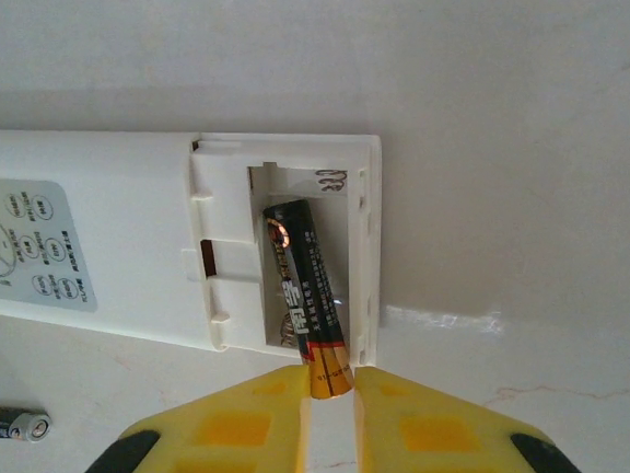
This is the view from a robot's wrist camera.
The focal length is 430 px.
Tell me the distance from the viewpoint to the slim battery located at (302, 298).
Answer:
Approx. 92 millimeters
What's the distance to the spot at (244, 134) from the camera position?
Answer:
Approx. 97 millimeters
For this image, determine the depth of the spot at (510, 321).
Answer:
Approx. 99 millimeters
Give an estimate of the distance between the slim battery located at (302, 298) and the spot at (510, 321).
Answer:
Approx. 49 millimeters
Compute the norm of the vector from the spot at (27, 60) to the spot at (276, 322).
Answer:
Approx. 90 millimeters
